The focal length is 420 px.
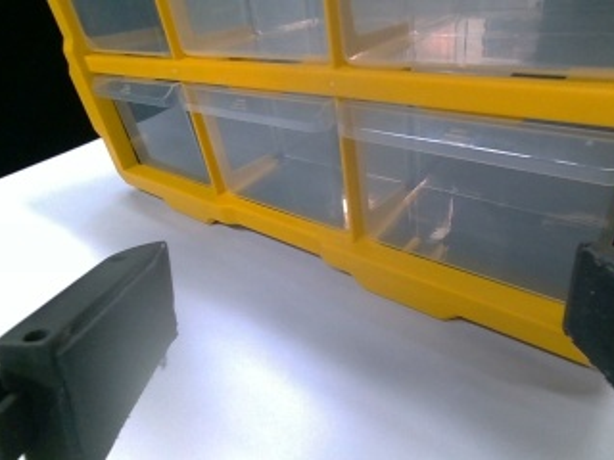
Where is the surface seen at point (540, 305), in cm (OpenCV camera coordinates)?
(10.3, 3.3, 17.7)

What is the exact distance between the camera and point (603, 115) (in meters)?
0.121

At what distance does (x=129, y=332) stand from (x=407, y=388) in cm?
13.9

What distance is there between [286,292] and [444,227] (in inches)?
3.91

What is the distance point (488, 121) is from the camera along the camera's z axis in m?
0.146

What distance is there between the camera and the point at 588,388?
0.167 metres

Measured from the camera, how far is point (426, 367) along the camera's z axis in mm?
190

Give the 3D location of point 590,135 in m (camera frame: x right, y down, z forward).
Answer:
(0.090, -0.030, 0.127)

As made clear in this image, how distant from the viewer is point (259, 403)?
189 mm

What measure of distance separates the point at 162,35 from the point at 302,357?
0.207 m

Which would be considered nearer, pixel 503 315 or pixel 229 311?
pixel 503 315

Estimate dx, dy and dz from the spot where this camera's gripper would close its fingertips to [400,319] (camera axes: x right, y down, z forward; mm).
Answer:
(33, 40, 104)

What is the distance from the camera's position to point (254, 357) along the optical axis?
21.1 cm

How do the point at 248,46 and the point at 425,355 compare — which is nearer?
the point at 425,355

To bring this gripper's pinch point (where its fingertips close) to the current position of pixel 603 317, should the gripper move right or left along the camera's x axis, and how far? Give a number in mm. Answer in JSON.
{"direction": "right", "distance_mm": 42}

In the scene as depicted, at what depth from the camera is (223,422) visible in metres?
0.184

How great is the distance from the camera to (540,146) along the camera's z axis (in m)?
0.136

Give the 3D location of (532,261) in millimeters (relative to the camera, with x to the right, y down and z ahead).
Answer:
(98, 14, 176)

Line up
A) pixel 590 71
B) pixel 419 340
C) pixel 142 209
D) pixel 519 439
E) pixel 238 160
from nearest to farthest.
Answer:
1. pixel 590 71
2. pixel 519 439
3. pixel 419 340
4. pixel 238 160
5. pixel 142 209

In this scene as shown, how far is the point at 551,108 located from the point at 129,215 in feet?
1.054

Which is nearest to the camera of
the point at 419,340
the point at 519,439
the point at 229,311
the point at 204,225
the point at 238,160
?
the point at 519,439

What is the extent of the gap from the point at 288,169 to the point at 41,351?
0.202 m

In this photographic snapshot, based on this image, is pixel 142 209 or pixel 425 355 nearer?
pixel 425 355

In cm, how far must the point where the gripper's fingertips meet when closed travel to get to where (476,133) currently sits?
7.3

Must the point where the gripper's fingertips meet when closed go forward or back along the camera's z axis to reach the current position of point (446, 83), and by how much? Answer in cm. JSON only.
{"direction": "forward", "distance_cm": 3.9}

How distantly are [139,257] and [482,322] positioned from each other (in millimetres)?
163

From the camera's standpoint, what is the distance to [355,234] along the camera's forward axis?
23.3 centimetres
